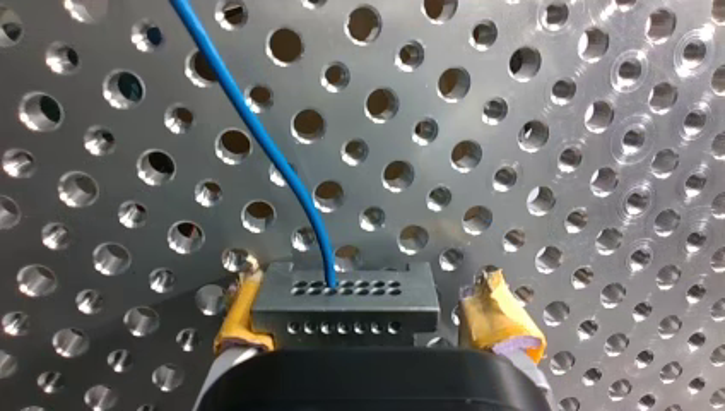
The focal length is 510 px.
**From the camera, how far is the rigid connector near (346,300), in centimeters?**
11.5 centimeters

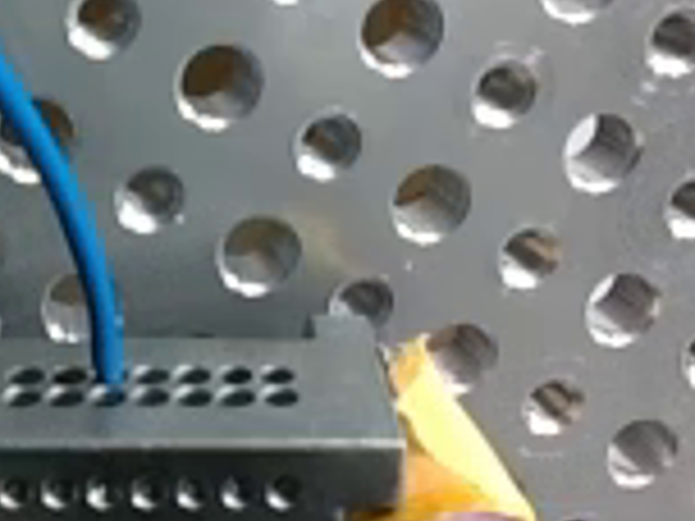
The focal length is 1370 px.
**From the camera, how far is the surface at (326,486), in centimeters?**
11.6 centimeters

